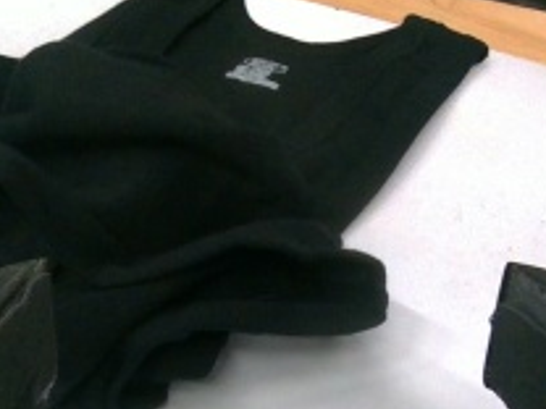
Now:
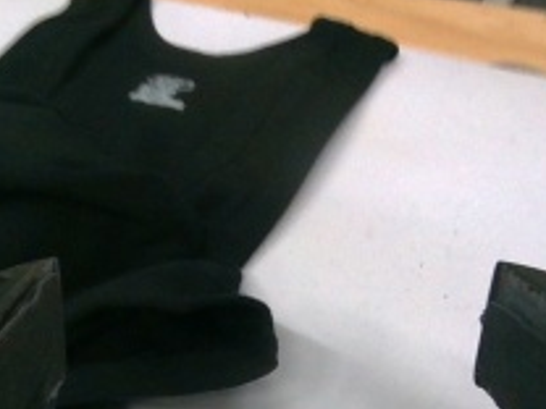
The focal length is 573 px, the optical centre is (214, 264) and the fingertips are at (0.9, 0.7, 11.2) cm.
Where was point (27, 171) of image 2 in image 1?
[170, 121]
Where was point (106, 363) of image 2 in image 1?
[234, 300]
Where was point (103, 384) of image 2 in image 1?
[232, 319]
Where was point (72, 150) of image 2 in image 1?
[206, 107]
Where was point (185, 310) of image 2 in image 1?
[307, 258]
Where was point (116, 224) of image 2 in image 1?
[240, 179]
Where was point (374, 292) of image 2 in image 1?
[463, 269]
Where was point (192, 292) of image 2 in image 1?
[311, 244]
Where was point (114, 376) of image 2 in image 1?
[241, 313]
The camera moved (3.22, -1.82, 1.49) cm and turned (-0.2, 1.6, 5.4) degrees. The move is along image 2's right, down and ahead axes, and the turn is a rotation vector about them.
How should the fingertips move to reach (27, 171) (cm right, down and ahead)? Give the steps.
Same point in image 1: (170, 121)
Lens distortion: small
Corrected for the turn = (170, 121) rotated by (0.2, -1.6, -5.4) degrees = (140, 124)
Parallax in x = 140 - 27 = 113 px
Pixels from centre = 140 - 214 = -74 px
Depth = (focal length × move right - pixels from centre × move ahead) / parallax = (573 × 3.22 - (-74) × 1.49) / 113 = (1845.06 - (-110.26)) / 113 = 1955.32 / 113 = 17.3 cm
Right of the camera = (x - centre x) × depth / focal length = (27 - 214) × 17.3 / 573 = -5.6 cm
Down from the camera = (y - centre y) × depth / focal length = (171 - 264) × 17.3 / 573 = -2.8 cm
Offset = (right, down, depth) - fingertips = (-5.6, -2.8, 17.3) - (0.9, 0.7, 11.2) = (-6.5, -3.5, 6.1) cm
Between the fingers? no
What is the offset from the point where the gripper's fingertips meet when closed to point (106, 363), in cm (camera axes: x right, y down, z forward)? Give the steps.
Same point in image 1: (234, 300)
Lens distortion: small
Corrected for the turn = (234, 300) rotated by (0.2, -1.6, -5.4) degrees = (221, 297)
Parallax in x = 221 - 106 = 115 px
Pixels from centre = 221 - 214 = 7 px
Depth = (focal length × move right - pixels from centre × move ahead) / parallax = (573 × 3.22 - 7 × 1.49) / 115 = (1845.06 - 10.43) / 115 = 1834.63 / 115 = 16.0 cm
Right of the camera = (x - centre x) × depth / focal length = (106 - 214) × 16.0 / 573 = -3.0 cm
Down from the camera = (y - centre y) × depth / focal length = (363 - 264) × 16.0 / 573 = 2.8 cm
Offset = (right, down, depth) - fingertips = (-3.0, 2.8, 16.0) - (0.9, 0.7, 11.2) = (-3.9, 2.1, 4.8) cm
Between the fingers? no
